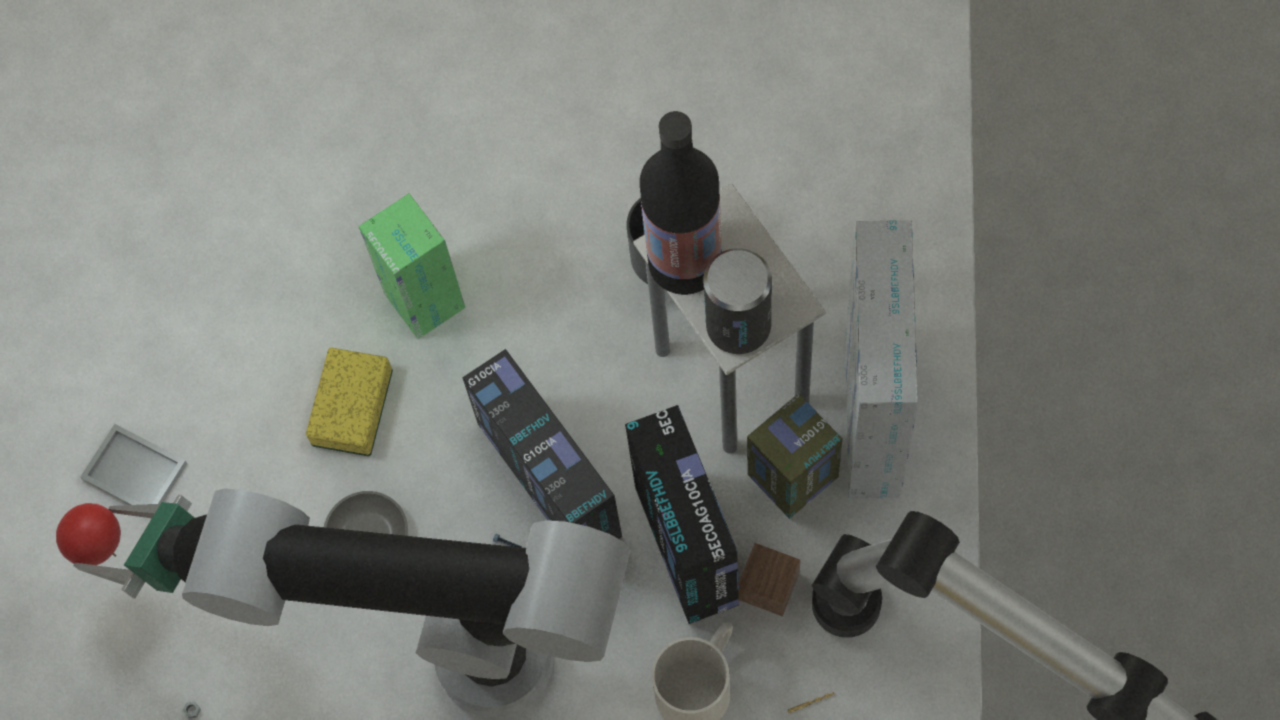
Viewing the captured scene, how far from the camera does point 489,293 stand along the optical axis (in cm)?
267.6

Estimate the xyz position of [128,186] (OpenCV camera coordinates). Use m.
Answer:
(-0.608, -0.206, 2.749)

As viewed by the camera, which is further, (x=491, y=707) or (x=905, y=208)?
(x=905, y=208)

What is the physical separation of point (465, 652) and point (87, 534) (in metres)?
0.432

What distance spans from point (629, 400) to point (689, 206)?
0.488 metres

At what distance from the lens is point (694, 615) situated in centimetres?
249.5

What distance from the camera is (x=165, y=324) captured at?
2.681 meters

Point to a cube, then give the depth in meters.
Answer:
(768, 579), 2.480 meters

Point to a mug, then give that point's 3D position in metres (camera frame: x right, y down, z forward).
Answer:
(693,677), at (0.058, 0.343, 2.495)

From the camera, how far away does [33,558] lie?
2584 millimetres

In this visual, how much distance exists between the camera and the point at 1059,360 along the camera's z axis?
3.457 metres

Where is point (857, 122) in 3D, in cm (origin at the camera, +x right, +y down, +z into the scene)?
(25.7, -28.1, 273.4)

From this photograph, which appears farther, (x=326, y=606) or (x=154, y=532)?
(x=326, y=606)

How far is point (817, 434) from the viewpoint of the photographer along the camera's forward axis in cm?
245.6

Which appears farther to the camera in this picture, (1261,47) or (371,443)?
(1261,47)

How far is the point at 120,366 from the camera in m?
2.664

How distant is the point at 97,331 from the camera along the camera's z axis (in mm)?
2682

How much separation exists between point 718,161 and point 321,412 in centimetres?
55.3

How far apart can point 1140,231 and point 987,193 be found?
0.239 metres
